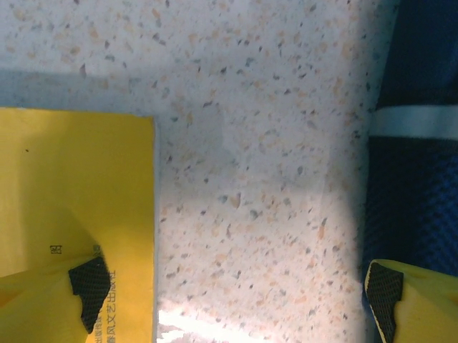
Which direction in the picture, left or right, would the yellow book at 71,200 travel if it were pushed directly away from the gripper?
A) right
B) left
B)
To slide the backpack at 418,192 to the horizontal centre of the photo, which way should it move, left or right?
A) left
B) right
A)
